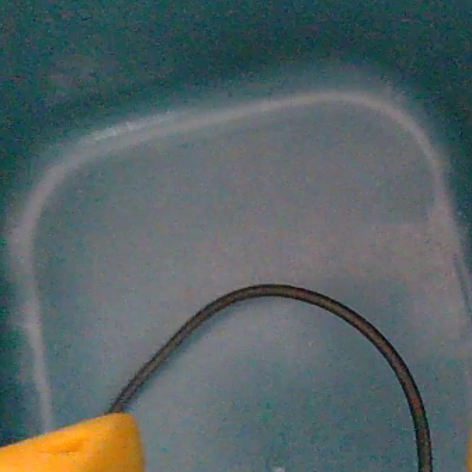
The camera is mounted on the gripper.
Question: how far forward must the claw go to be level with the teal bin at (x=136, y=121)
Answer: about 94mm

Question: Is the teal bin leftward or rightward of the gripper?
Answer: left

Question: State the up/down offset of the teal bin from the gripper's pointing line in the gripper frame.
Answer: up by 32mm

